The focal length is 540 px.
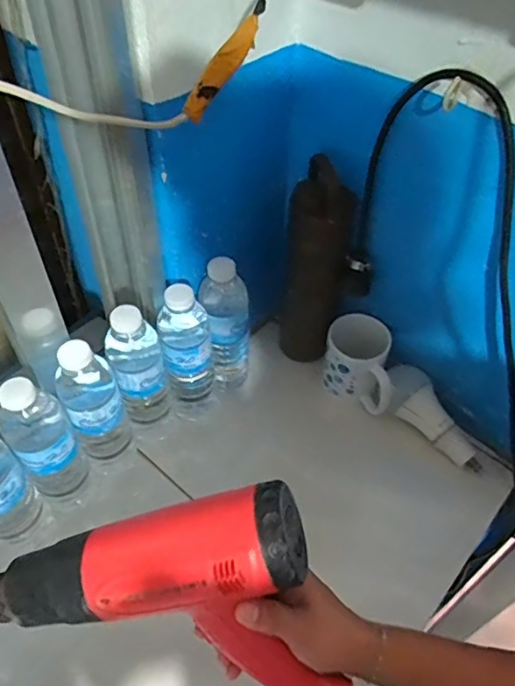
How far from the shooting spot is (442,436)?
2.223 feet

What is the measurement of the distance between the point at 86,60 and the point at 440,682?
0.566 meters

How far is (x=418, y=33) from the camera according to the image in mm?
476

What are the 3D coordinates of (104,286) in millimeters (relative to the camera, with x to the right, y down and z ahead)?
(-199, -73, 702)

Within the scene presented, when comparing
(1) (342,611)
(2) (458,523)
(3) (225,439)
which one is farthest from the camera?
(3) (225,439)

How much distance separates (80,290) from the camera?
0.844 m

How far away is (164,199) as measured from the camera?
0.535m

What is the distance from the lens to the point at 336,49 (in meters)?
0.542

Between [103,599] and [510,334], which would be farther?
[510,334]

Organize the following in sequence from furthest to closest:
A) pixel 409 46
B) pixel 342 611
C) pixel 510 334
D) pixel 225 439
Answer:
pixel 225 439, pixel 510 334, pixel 409 46, pixel 342 611

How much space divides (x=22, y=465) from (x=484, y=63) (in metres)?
0.555

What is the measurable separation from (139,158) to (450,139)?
0.290 m

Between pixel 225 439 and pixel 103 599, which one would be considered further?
pixel 225 439

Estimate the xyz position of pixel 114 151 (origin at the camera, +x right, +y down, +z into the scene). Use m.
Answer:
(-0.136, -0.182, 0.515)

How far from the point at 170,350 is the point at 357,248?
9.96 inches

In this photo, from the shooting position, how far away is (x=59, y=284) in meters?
0.824

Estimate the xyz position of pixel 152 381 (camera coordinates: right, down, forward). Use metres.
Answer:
(-0.117, 0.042, 0.602)

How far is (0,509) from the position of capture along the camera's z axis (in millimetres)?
513

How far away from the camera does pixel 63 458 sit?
1.812 ft

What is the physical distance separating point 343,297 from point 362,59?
0.909 ft

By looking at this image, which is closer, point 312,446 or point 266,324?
point 312,446

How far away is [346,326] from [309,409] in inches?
4.71

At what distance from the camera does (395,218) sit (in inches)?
23.39
